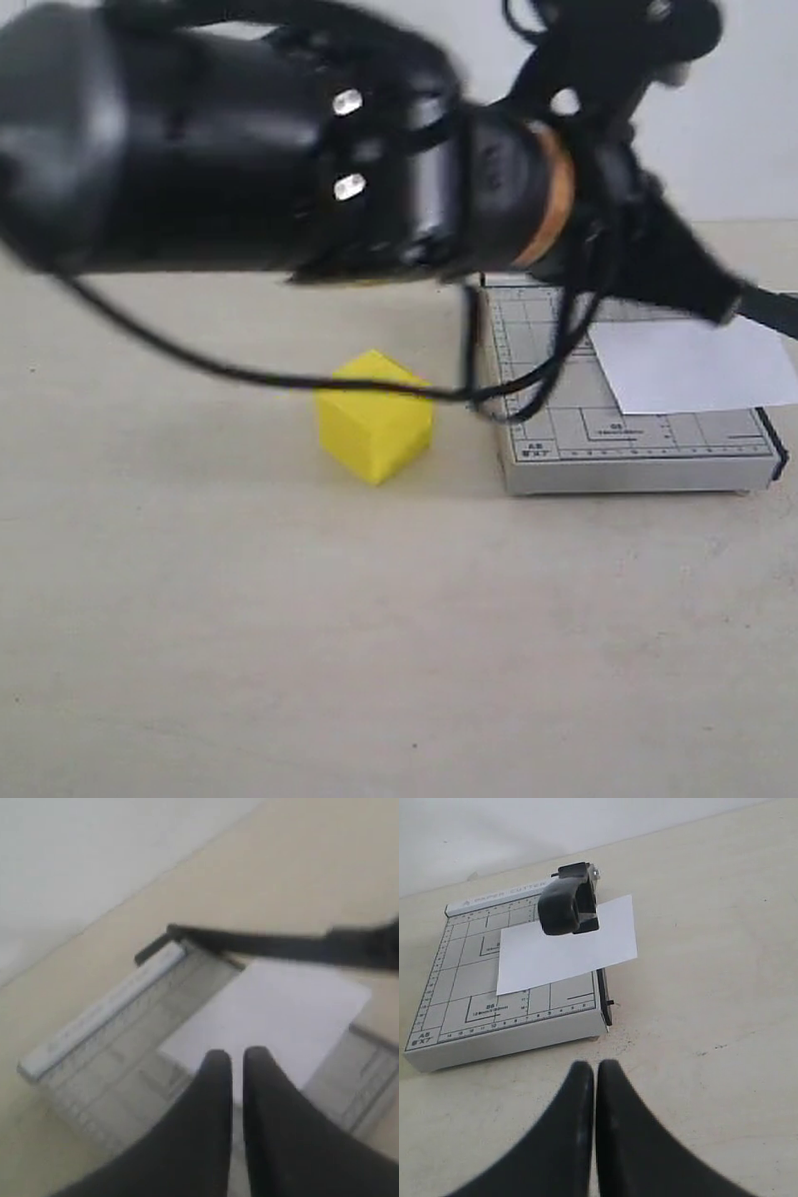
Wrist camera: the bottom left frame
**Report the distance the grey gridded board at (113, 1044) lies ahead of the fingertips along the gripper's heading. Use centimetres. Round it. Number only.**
21

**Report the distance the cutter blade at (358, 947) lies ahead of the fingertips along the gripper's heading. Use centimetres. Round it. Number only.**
15

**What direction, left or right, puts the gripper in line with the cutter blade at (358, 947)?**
right

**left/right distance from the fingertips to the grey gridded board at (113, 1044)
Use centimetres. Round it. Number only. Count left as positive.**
9

